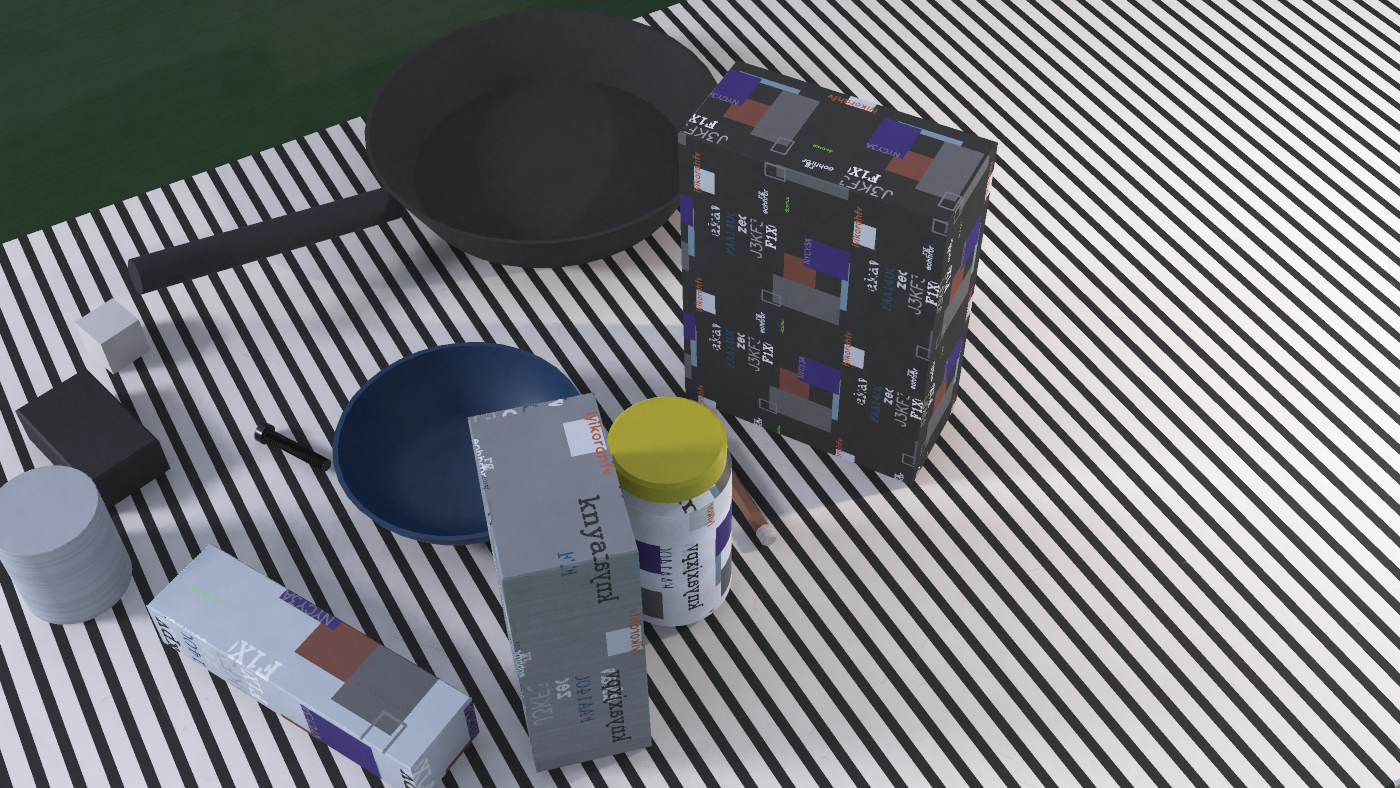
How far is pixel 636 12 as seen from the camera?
153.8cm

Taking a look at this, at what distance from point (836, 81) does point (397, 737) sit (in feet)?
1.977

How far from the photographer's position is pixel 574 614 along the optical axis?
740mm

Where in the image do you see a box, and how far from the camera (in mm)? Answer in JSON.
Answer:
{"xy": [828, 265], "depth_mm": 858}

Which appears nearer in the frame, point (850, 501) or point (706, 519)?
point (706, 519)

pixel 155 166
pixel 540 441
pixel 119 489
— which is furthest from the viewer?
pixel 155 166

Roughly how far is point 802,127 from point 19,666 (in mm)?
503

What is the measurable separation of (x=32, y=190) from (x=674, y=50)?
0.557m

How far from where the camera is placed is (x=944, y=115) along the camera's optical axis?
1.169 meters

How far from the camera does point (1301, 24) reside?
123.2 centimetres

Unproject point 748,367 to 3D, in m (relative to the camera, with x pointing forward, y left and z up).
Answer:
(0.950, -0.028, 0.015)

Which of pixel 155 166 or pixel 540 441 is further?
pixel 155 166

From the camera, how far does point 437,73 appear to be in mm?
1161

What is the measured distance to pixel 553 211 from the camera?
3.620 ft

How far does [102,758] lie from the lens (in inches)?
33.34

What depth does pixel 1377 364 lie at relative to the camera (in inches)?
39.83

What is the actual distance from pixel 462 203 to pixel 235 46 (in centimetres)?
35.5

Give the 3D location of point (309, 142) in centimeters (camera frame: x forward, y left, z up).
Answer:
(115.8, 27.3, 17.6)
